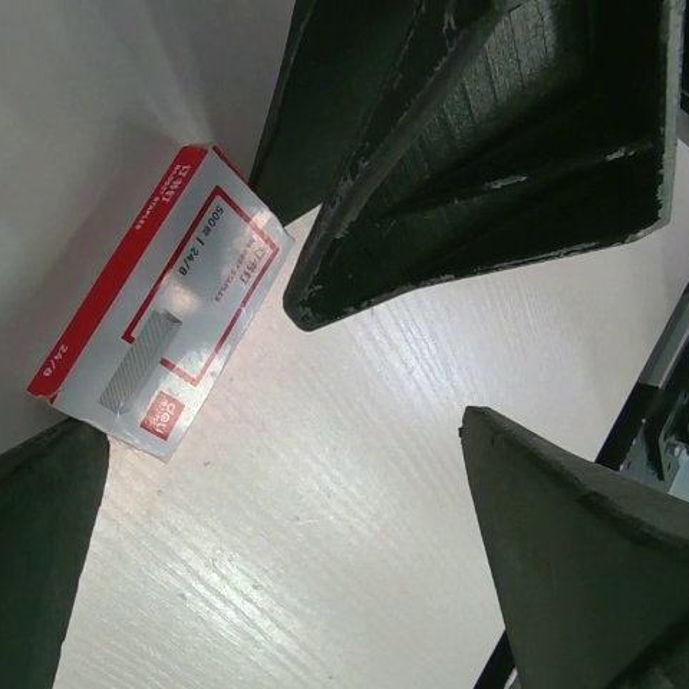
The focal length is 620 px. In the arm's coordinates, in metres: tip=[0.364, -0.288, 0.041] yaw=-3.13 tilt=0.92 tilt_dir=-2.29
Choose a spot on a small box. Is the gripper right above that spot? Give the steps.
Small box: at (135, 359)
Where the gripper would land: (204, 390)
Gap right in the image ≈ -0.027 m
Gap up in the image ≈ 0.016 m
Image right, in the arm's axes = (cos(yaw), sin(yaw)) = (cos(-3.13), sin(-3.13)) = (-1.000, -0.012)
Image up, in the arm's axes = (-sin(yaw), cos(yaw)) = (0.012, -1.000)
Move = gap right · image right + gap up · image up = -0.027 · (-1.000, -0.012) + 0.016 · (0.012, -1.000) = (0.027, -0.016) m
New position = tip + move = (0.364, -0.288) + (0.027, -0.016) = (0.391, -0.304) m
Length of the move = √(0.027² + (-0.016)²) = 0.031 m
Lined up (within 0.02 m)? 0.031 ≥ 0.02, so no
